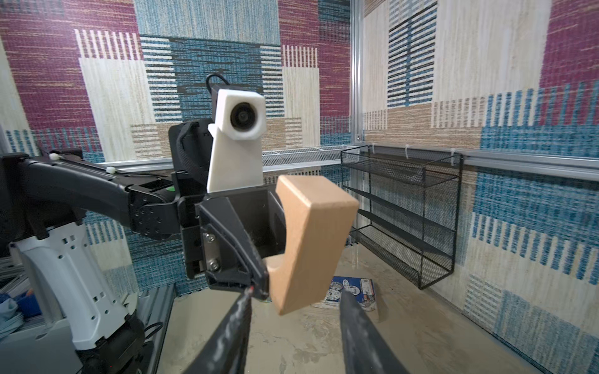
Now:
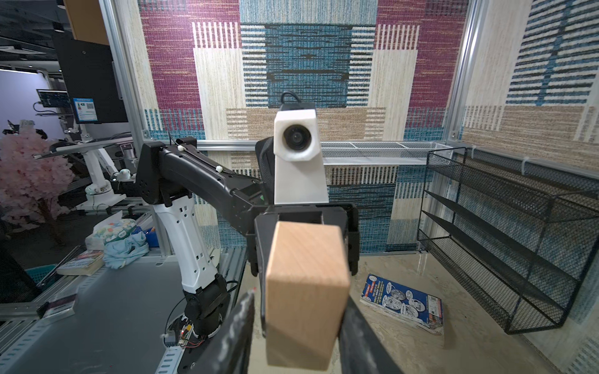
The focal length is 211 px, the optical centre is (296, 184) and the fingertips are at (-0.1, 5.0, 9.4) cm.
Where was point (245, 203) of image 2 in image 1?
[147, 196]
